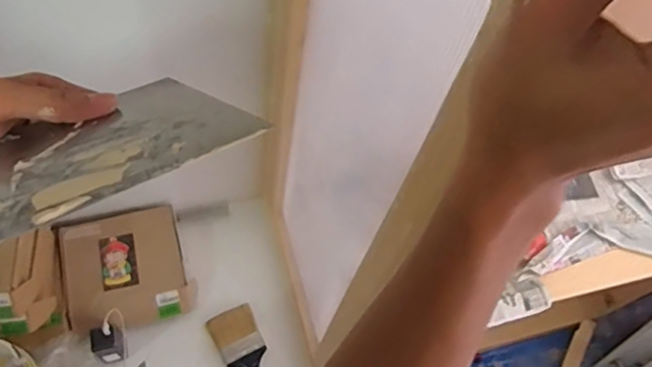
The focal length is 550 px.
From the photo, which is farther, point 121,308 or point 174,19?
point 121,308

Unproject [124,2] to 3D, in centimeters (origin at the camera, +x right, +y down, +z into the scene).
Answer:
(-33.6, -30.1, 88.9)

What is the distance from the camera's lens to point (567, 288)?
4.991 ft

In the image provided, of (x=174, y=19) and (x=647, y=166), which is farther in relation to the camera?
(x=647, y=166)

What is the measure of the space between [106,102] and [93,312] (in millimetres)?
1066

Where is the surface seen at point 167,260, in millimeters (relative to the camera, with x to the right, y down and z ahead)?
(-381, 184, 1300)

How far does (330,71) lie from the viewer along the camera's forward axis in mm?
886

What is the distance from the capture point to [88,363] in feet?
3.963

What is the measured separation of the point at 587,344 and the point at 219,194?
1.687 m

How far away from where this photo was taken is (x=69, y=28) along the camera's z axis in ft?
2.831

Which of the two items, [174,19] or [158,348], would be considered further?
[158,348]

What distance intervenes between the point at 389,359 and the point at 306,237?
1086mm

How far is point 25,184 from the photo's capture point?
0.836 feet

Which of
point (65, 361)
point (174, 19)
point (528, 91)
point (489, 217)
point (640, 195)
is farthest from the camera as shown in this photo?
point (640, 195)

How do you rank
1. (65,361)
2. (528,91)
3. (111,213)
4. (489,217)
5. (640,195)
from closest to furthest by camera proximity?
1. (528,91)
2. (489,217)
3. (65,361)
4. (111,213)
5. (640,195)

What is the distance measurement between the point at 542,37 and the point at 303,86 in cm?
79.5

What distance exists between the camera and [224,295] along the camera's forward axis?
1336 mm

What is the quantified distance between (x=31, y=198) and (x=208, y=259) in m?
1.177

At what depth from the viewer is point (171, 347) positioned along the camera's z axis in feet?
4.185

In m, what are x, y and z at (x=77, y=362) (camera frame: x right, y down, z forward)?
(-0.554, 0.398, 1.199)

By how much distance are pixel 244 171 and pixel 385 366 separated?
119.3 cm

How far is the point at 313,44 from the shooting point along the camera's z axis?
869 millimetres

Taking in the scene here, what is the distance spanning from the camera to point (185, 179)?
1.371m
